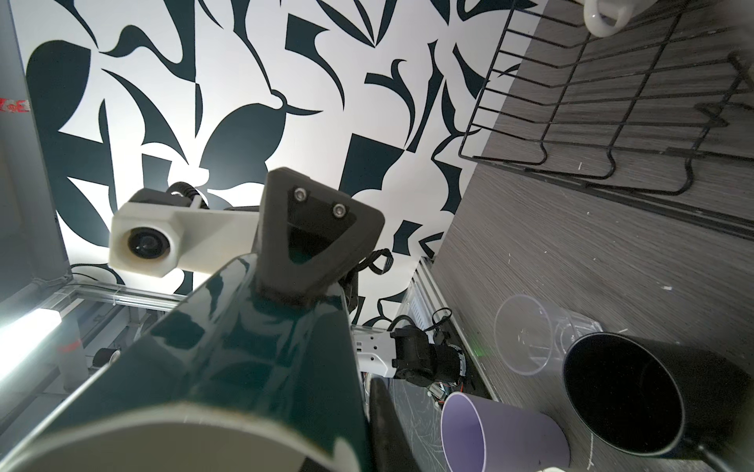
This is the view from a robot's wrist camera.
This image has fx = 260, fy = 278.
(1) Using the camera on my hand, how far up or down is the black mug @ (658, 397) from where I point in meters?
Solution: The black mug @ (658, 397) is 0.143m down.
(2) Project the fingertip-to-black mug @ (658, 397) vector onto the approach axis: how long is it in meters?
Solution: 0.097m from the fingertips.
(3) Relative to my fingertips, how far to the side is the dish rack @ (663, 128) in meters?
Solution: Maybe 0.312m right.
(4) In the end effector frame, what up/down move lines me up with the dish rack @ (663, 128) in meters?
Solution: Just 0.060m up.
